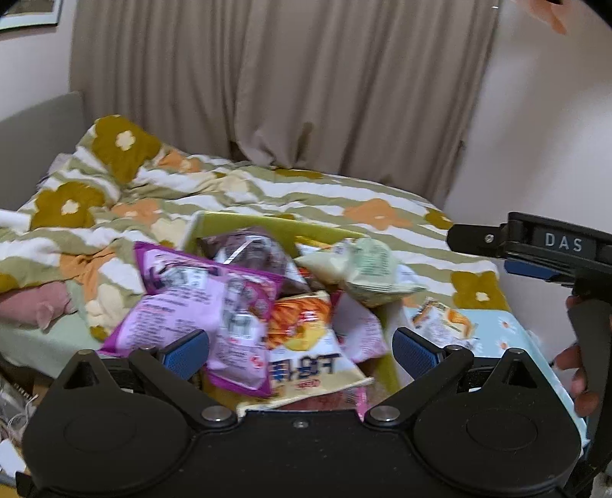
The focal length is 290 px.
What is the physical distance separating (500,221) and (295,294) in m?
1.27

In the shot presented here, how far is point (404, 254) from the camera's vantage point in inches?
37.91

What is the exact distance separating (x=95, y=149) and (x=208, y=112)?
1.915ft

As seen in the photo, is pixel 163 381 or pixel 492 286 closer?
pixel 163 381

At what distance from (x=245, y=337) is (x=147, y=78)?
1.45 metres

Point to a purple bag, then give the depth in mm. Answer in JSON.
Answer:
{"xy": [199, 303], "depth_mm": 177}

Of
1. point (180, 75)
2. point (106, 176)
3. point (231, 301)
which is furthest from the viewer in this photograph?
point (180, 75)

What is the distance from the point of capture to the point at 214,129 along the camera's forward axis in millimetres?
1257

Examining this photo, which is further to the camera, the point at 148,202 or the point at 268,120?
the point at 268,120

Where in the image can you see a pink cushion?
(34, 307)

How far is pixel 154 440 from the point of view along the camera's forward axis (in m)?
0.05

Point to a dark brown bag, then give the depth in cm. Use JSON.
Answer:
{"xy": [253, 249], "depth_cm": 29.3}

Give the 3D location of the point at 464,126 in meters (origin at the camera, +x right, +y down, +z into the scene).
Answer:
(0.911, -0.778, 1.247)

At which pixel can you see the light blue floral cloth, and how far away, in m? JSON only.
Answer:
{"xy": [497, 330], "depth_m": 0.479}

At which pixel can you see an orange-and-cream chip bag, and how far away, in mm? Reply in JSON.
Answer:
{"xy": [306, 345], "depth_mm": 224}

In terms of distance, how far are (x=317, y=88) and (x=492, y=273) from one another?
1080 millimetres

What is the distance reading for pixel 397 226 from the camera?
3.541 feet

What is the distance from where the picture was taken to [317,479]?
0.137 ft

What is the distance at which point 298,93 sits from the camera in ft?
3.72

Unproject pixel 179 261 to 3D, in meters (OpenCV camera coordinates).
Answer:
(-0.088, -0.004, 0.194)

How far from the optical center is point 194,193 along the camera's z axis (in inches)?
38.70

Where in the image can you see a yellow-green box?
[245,224]

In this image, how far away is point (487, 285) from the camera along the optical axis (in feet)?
2.88
